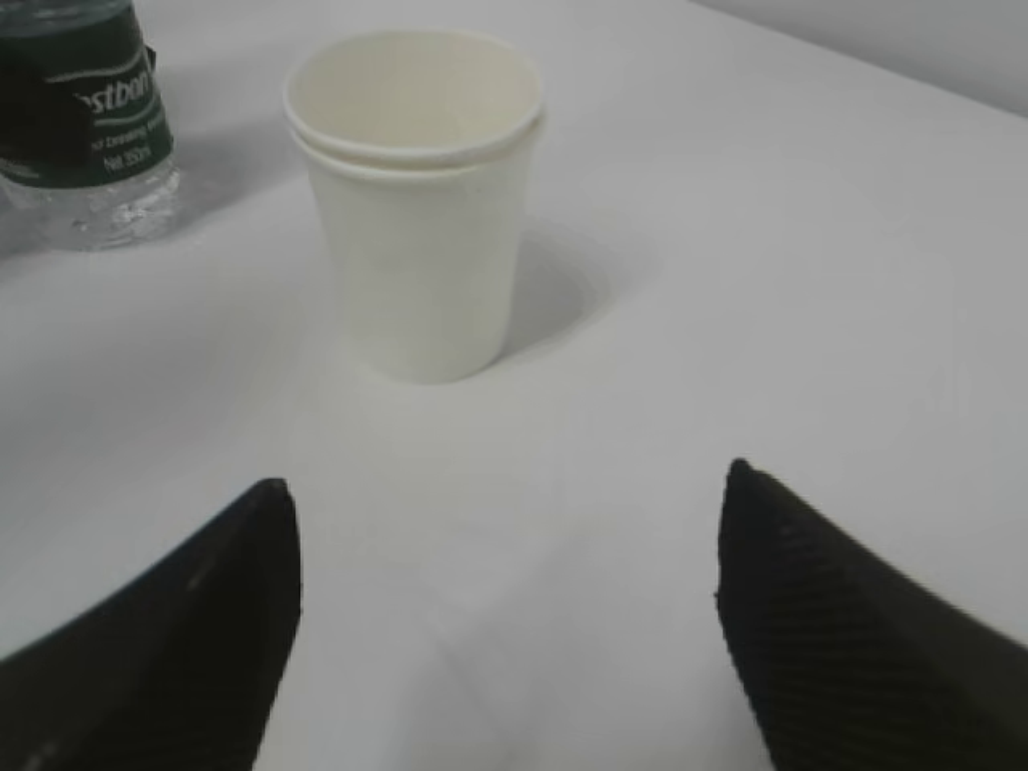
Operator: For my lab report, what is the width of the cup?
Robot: 58mm
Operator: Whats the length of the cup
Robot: 105mm
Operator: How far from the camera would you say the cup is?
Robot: 200mm
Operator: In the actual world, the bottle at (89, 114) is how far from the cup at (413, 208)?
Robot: 141mm
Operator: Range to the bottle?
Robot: 266mm
